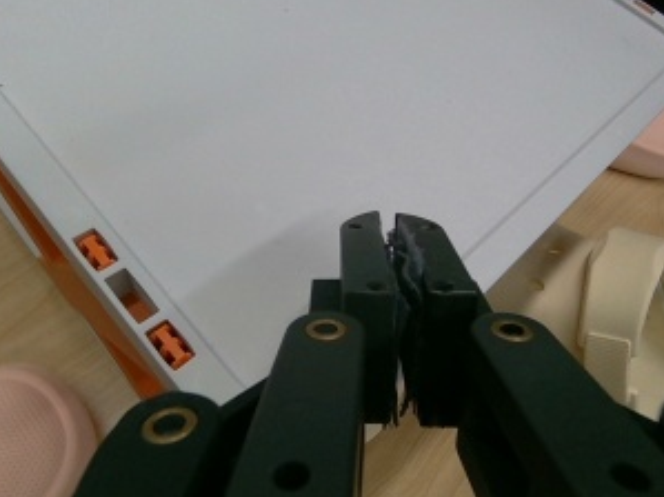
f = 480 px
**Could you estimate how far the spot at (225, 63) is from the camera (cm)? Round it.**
14

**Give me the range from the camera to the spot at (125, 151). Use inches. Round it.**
5

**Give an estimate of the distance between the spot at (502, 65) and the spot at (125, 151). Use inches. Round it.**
5

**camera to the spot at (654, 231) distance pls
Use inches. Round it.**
15

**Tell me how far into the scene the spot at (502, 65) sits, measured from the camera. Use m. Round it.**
0.17

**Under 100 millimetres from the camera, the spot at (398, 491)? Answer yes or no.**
No.

